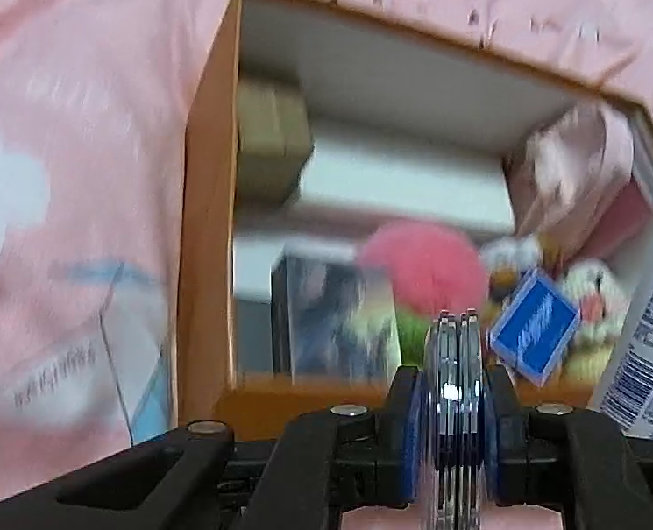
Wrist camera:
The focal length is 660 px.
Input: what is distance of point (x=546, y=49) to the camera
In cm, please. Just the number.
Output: 55.0
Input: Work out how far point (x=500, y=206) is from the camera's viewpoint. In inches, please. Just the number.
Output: 16.9
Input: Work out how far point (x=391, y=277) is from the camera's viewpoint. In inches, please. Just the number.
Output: 13.2
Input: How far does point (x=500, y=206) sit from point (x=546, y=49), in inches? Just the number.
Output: 8.4
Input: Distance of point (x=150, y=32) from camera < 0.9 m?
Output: Yes
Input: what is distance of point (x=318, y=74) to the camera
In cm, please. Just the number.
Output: 37.7
